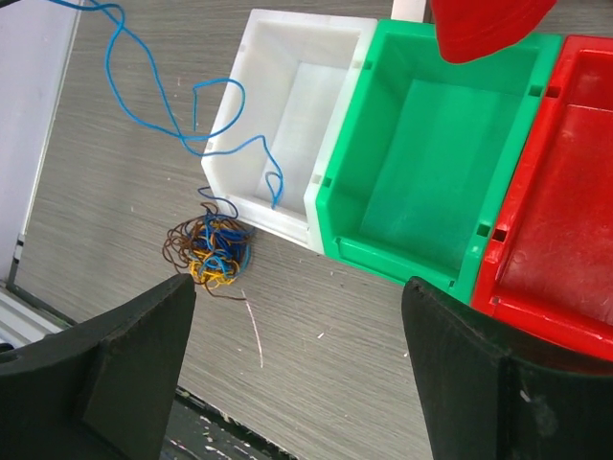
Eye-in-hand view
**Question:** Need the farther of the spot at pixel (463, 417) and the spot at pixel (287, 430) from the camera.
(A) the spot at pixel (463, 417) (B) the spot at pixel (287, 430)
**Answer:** (B) the spot at pixel (287, 430)

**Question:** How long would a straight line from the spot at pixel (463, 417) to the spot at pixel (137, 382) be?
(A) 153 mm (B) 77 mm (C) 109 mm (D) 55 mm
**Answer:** (B) 77 mm

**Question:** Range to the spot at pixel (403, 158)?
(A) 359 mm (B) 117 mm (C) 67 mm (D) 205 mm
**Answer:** (A) 359 mm

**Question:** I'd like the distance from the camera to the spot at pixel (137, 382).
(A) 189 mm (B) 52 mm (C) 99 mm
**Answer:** (C) 99 mm

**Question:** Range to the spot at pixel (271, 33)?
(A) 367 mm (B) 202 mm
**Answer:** (A) 367 mm

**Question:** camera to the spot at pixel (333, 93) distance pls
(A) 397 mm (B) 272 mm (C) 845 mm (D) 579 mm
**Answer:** (A) 397 mm

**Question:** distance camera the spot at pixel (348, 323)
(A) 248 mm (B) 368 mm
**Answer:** (B) 368 mm

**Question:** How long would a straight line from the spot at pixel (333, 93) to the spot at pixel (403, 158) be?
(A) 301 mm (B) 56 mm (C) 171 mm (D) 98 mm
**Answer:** (D) 98 mm

